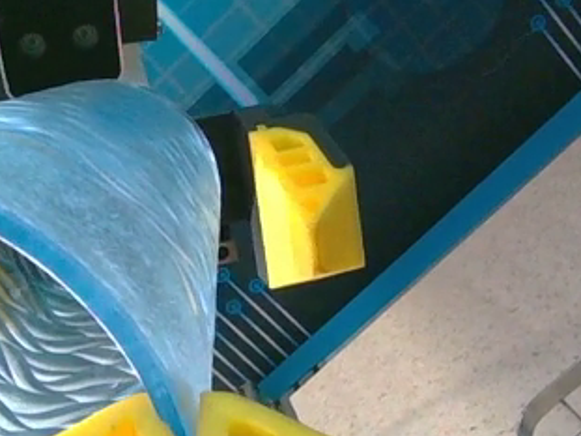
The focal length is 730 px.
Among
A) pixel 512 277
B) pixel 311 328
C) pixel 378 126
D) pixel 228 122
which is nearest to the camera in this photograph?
pixel 228 122

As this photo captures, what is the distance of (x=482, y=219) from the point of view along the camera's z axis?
0.832 m

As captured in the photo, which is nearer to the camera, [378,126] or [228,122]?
[228,122]

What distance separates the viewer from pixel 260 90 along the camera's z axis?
787 mm

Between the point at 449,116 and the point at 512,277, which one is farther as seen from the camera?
the point at 449,116

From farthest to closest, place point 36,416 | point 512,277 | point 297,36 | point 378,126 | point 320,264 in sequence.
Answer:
1. point 378,126
2. point 297,36
3. point 512,277
4. point 320,264
5. point 36,416

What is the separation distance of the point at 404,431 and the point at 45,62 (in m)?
0.528

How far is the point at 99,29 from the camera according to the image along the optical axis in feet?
0.796

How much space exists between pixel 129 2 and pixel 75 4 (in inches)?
0.74

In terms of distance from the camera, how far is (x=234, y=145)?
10.70 inches

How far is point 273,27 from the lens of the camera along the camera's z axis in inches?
30.26

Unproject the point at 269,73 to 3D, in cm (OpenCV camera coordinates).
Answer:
(-2.3, -15.5, 78.3)

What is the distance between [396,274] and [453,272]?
0.308 ft

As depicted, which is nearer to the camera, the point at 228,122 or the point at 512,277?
the point at 228,122

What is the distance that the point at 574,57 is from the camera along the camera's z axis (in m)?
0.864

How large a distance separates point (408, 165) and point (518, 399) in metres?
0.316

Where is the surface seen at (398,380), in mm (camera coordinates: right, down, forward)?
(100, 152, 729)

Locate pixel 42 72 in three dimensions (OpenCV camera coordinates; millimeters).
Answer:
(-87, -51, 244)

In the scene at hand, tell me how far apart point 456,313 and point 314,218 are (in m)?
0.554

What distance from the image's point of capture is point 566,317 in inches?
25.56

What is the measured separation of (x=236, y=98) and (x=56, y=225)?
717 mm

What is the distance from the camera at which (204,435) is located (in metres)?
0.079

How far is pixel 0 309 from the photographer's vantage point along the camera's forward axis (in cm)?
13.7
